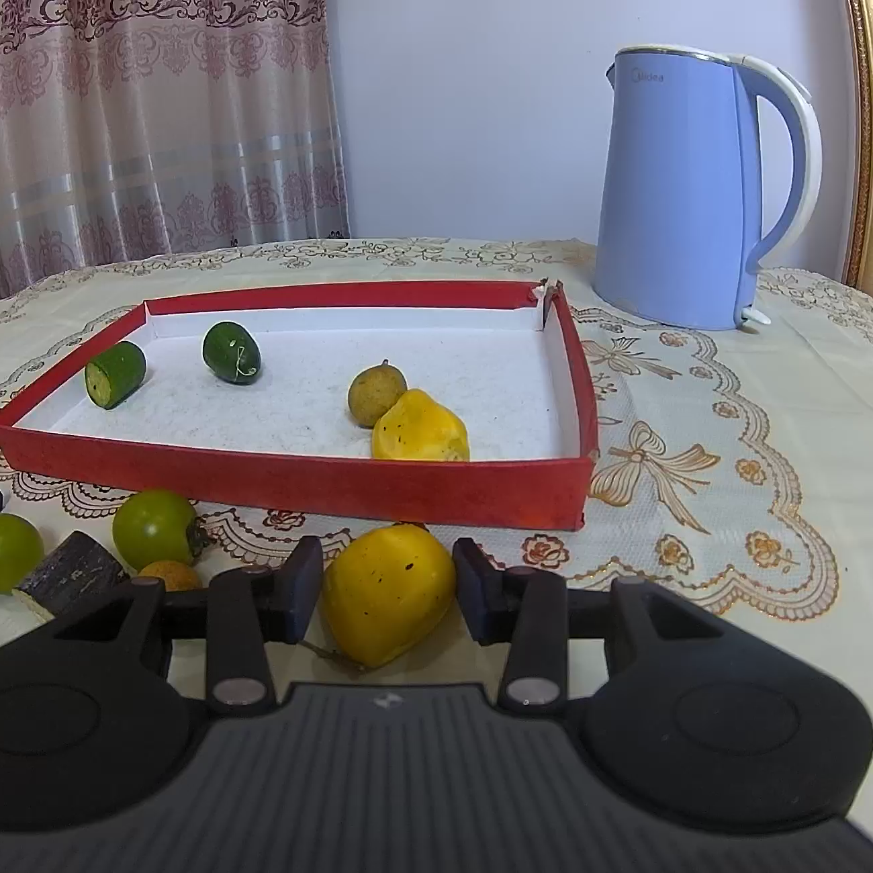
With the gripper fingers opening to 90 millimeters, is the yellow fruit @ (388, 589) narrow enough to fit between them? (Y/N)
Y
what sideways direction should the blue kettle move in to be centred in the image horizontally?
left
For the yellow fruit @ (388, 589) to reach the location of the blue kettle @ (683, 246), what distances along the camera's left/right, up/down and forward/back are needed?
right 230 millimeters, up 182 millimeters and forward 194 millimeters
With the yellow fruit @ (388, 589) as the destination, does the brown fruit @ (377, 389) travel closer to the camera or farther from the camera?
closer
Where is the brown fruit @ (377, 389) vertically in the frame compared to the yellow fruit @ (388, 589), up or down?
up
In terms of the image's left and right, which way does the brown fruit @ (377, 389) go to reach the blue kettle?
right
